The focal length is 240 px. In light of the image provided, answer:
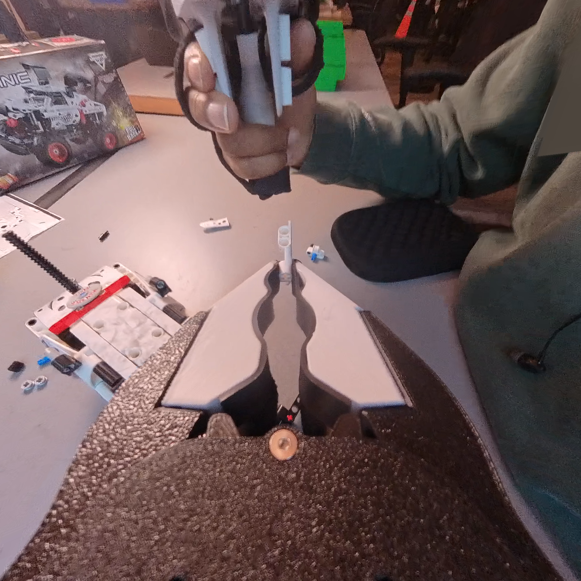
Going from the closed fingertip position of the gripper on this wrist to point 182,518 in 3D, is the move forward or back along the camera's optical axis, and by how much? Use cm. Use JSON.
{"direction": "back", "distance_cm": 11.1}

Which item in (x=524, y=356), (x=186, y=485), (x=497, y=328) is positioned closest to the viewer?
(x=186, y=485)

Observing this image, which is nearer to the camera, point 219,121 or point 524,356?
point 219,121

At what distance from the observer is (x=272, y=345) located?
0.239 metres

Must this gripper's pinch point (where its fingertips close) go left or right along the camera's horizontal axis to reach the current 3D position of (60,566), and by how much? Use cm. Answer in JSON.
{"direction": "left", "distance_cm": 3.6}

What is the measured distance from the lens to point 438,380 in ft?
0.231

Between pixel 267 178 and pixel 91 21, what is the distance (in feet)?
10.846

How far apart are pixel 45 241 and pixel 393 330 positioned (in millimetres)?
444

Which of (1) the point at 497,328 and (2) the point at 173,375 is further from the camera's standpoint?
(1) the point at 497,328

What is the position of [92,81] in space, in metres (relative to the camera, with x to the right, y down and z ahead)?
(-0.325, -0.342, 0.400)

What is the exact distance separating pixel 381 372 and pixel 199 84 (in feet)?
0.515

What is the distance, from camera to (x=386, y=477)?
1.87 inches

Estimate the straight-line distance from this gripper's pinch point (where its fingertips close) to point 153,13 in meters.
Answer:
2.993

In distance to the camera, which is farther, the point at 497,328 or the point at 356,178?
the point at 356,178

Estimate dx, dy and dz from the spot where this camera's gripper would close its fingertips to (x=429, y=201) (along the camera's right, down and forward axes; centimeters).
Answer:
(20.3, -11.6, 20.4)

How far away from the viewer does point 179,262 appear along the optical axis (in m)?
0.303

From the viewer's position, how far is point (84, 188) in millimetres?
392

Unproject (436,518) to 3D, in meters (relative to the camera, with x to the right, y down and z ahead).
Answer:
(0.025, 0.040, 0.042)

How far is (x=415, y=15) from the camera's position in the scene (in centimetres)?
370.1

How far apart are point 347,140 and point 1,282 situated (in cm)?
41.7

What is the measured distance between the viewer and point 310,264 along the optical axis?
1.005 ft

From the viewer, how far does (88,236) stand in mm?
327

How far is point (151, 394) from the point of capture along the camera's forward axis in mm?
66

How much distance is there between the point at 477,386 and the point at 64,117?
2.175 feet

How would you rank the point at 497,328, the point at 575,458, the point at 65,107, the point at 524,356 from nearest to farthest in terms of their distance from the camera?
the point at 575,458 → the point at 524,356 → the point at 497,328 → the point at 65,107

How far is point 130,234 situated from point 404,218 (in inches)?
14.68

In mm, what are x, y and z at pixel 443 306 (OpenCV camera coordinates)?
(170, 18, 271)
